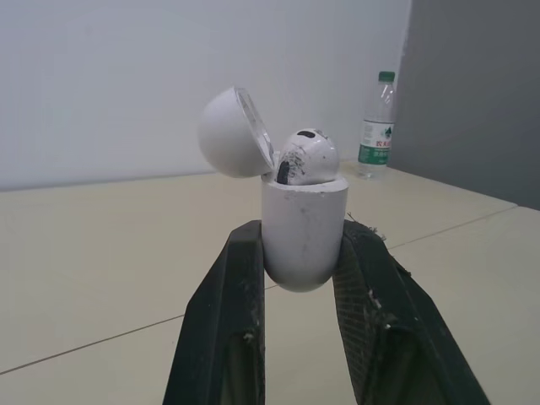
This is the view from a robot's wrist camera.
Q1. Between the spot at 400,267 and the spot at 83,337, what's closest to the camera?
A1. The spot at 400,267 is the nearer one.

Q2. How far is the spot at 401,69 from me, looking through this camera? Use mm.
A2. Roughly 883 mm from the viewpoint.

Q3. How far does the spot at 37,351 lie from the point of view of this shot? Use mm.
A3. 229 mm or so.

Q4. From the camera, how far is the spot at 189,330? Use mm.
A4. About 61 mm.

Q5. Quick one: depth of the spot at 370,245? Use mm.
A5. It's 75 mm away.

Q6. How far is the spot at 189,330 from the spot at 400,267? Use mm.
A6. Approximately 45 mm.

